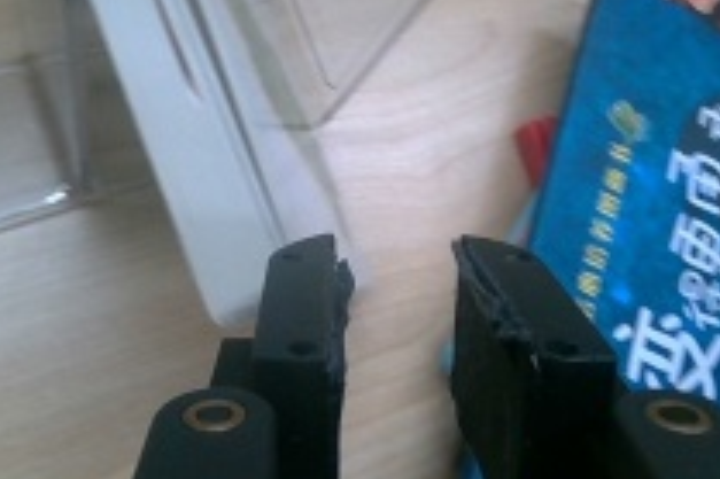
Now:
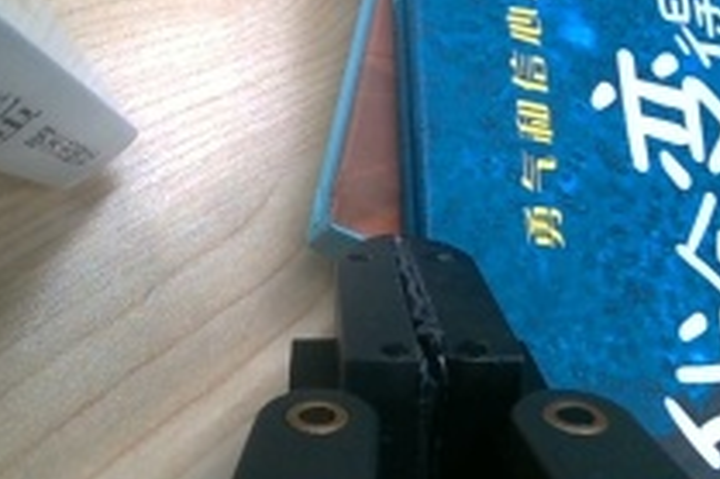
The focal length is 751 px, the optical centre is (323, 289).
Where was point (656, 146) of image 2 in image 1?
[646, 368]
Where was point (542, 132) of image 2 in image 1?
hidden
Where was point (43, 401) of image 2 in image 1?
hidden
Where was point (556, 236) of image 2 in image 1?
hidden
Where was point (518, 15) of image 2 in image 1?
[587, 277]
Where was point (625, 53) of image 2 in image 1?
[645, 310]
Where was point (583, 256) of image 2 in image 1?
hidden
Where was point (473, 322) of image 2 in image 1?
on the gripper
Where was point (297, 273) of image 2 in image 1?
[429, 374]
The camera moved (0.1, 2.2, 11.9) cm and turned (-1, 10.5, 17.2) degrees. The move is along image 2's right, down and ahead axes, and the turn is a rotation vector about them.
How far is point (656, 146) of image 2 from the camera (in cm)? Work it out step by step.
Match in image 1: (646, 368)
Lens distortion: small
Corrected for the turn = (646, 368) rotated by (1, -10.5, -17.2) degrees = (501, 277)
Shift in x = 501 − 656 = -155 px
Pixels from centre = 501 − 323 = 178 px
Depth = (focal length × move right − pixels from centre × move ahead) ÷ shift = (751 × 0.1 − 178 × 11.9) ÷ (-155) = (75.1 − 2118.2) ÷ (-155) = -2043.1 ÷ (-155) = 13.2 cm
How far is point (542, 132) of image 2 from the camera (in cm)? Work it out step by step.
Match in image 1: hidden, so can't triangulate
Depth ≈ 12.6 cm
